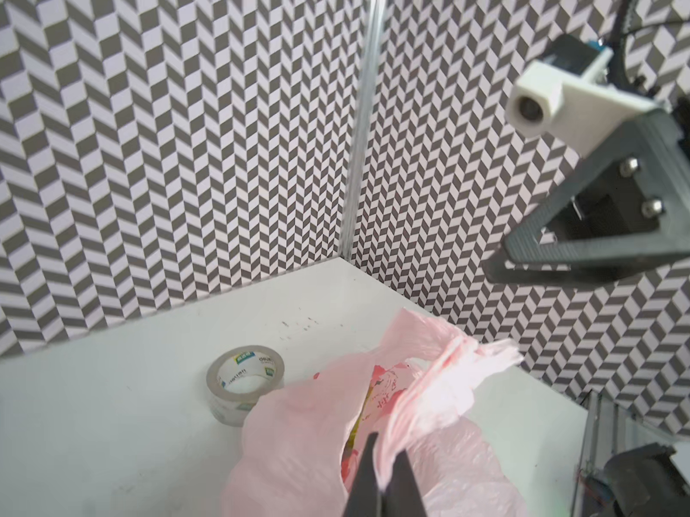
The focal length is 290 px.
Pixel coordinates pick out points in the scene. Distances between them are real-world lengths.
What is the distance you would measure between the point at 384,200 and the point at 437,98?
26.1cm

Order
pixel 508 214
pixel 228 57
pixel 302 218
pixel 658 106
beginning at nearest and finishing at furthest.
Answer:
pixel 658 106 < pixel 228 57 < pixel 508 214 < pixel 302 218

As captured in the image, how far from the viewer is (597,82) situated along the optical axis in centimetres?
16.9

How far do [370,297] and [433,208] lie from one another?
266 mm

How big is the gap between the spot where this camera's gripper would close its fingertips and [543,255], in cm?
12.0

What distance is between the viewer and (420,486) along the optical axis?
239mm

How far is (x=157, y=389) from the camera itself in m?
0.438

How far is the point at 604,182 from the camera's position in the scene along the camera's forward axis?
0.141 m

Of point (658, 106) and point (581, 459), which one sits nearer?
point (658, 106)

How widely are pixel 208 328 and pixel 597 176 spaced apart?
1.923 ft

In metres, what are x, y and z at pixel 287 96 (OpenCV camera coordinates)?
(-0.112, -0.311, 0.638)

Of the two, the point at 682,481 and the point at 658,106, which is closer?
the point at 658,106

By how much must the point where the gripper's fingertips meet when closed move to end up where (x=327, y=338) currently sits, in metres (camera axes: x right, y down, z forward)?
(-0.040, 0.094, 0.482)

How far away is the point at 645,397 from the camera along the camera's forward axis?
19.77 inches

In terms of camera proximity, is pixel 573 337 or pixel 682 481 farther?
pixel 573 337

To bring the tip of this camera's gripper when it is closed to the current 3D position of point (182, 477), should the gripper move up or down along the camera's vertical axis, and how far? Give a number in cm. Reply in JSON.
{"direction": "down", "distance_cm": 18.3}

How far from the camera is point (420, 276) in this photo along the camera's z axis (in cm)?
79.7

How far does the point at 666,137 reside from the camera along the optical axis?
12.4 centimetres

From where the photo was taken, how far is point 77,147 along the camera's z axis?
458mm

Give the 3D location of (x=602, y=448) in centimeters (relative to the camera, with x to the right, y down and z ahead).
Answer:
(43.5, 30.0, 42.6)

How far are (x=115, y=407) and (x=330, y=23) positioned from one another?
739 millimetres

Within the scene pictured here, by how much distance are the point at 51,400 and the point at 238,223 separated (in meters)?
0.386

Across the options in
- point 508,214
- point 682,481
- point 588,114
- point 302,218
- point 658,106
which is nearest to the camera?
point 658,106

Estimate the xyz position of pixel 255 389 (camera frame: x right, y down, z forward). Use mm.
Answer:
(-137, 192, 449)

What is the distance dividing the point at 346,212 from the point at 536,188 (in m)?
0.498

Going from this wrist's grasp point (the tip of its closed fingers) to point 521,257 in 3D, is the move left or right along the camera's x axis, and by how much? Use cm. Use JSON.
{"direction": "right", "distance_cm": 8.4}

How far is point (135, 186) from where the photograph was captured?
51.7cm
